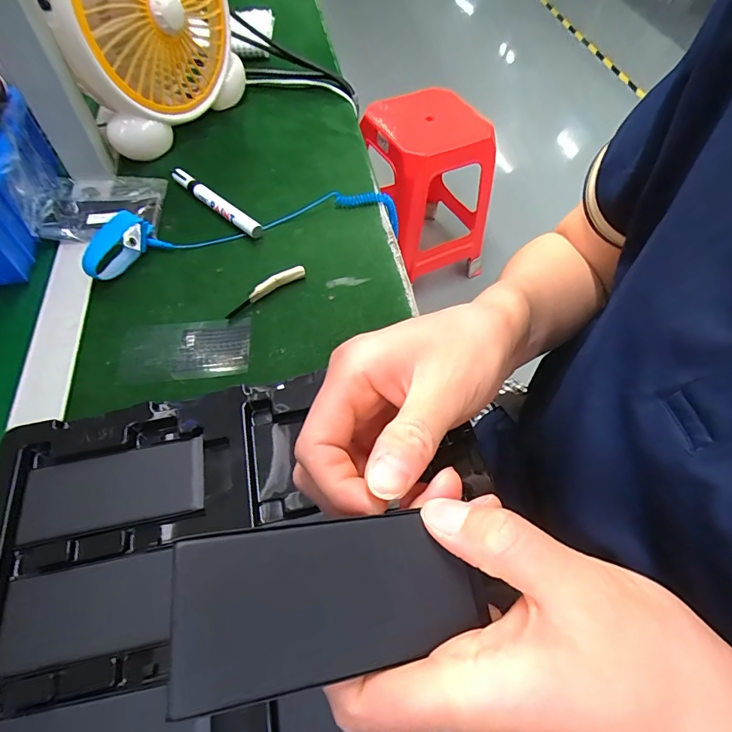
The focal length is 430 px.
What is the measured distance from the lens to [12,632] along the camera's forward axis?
211mm

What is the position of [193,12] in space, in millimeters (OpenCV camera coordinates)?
(-187, -384, 469)

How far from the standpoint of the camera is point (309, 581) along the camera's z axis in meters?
0.135

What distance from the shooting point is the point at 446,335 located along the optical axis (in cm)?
19.0

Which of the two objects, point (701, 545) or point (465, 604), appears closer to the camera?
point (465, 604)

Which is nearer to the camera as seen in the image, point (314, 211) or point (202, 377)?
point (202, 377)

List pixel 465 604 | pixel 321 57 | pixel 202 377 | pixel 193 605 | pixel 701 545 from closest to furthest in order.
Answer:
pixel 193 605, pixel 465 604, pixel 701 545, pixel 202 377, pixel 321 57

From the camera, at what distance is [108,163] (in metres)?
0.483

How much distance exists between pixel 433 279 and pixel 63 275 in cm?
115.9

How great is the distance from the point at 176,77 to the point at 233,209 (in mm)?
251

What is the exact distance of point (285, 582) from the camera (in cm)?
13.2

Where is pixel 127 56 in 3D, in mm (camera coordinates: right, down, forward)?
(-258, -336, 468)

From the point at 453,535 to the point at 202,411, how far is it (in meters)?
0.181

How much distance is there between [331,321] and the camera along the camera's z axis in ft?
1.287

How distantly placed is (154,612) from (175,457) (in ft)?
0.263

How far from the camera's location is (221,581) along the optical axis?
0.126m

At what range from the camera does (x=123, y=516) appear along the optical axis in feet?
0.784

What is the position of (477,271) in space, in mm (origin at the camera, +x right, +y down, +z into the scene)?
(368, -311, 1420)

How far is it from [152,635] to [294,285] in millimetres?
293

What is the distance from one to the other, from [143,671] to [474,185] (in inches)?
58.08

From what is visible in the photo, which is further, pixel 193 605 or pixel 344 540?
pixel 344 540

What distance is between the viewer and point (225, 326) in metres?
0.385

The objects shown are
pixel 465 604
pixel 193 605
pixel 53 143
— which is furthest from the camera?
pixel 53 143
